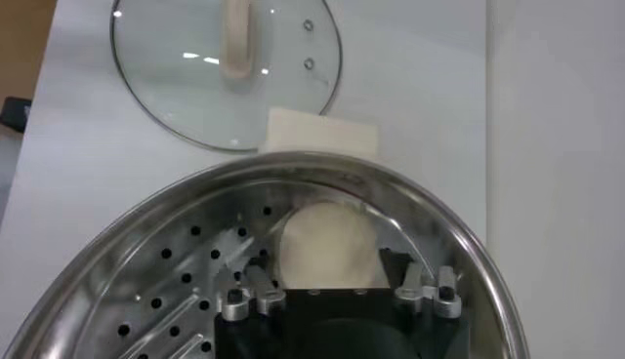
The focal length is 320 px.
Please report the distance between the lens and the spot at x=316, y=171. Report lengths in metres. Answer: 0.211
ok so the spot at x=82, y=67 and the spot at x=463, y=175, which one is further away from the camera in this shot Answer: spot at x=463, y=175
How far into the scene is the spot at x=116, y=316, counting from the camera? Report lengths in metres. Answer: 0.210
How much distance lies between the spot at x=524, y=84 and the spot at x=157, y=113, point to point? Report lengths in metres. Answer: 0.508
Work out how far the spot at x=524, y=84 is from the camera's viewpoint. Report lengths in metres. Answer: 0.469
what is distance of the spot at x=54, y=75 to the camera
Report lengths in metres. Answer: 0.358
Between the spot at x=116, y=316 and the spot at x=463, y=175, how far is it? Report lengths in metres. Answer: 0.451
